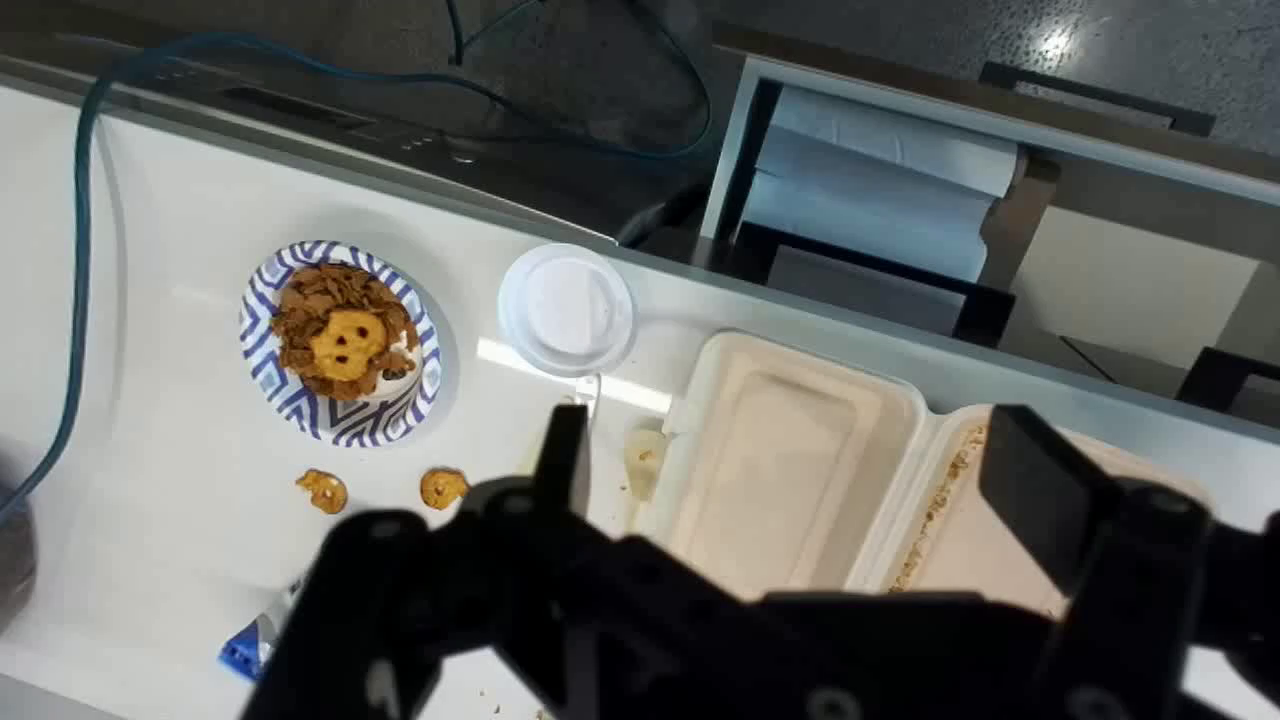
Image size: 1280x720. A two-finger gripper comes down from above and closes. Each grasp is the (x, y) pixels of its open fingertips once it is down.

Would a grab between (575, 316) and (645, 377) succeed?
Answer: Yes

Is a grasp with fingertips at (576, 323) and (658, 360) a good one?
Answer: Yes

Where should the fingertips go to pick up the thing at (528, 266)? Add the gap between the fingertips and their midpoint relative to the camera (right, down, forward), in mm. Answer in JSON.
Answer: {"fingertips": [[497, 281], [538, 299]], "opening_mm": 31, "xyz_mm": [-87, -49, 503]}

